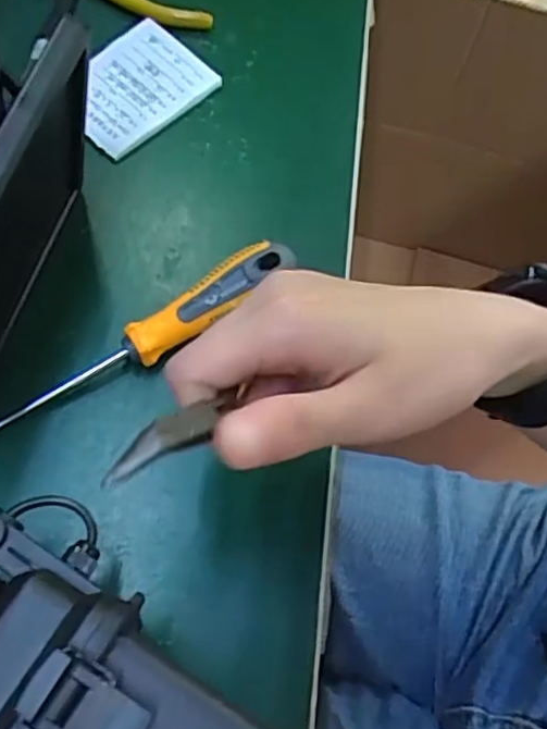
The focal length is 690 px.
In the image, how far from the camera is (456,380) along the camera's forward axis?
9.46 inches

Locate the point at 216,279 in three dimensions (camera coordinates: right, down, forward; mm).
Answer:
(-29, -42, 347)

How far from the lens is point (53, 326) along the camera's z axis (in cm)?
39.1

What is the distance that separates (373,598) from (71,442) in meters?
0.234

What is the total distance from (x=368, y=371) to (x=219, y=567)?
136mm

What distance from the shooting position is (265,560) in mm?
316

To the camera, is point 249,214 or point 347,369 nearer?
point 347,369

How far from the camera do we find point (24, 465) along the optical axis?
32.0 cm

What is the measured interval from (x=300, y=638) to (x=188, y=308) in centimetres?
16.3

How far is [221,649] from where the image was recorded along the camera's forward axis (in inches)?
11.86

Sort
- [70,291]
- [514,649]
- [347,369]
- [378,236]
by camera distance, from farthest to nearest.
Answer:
1. [378,236]
2. [514,649]
3. [70,291]
4. [347,369]

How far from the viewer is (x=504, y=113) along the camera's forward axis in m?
0.918

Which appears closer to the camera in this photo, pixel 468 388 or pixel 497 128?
pixel 468 388

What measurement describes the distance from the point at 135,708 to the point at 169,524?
0.129 metres

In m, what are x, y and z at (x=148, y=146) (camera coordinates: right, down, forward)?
(-0.073, -0.126, 0.403)

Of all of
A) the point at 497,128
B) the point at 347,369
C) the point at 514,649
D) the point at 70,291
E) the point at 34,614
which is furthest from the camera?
the point at 497,128

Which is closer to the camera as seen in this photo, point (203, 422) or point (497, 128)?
point (203, 422)

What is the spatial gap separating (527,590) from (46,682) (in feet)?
1.107

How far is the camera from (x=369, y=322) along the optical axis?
23.7 cm

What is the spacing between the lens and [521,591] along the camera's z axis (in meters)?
0.437

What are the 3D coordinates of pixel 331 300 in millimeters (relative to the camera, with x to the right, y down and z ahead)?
(19, -22, 242)

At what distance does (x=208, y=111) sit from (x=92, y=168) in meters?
0.079

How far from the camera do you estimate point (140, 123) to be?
0.406 metres
